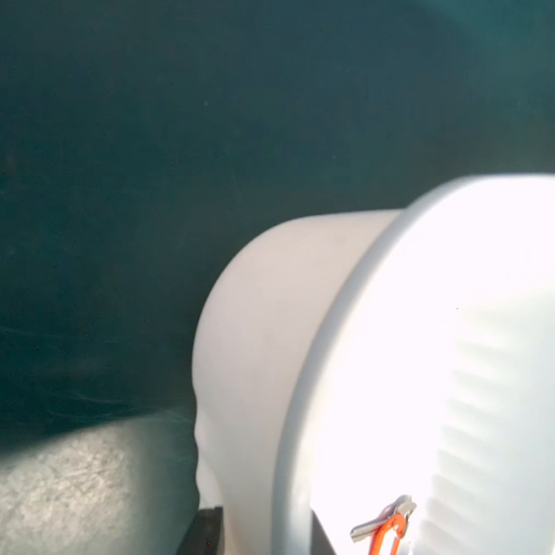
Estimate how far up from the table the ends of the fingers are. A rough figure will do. The drop is 37 mm.
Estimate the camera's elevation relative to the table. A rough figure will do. It's 101 mm up.
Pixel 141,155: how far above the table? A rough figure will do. Its height is 0 mm.
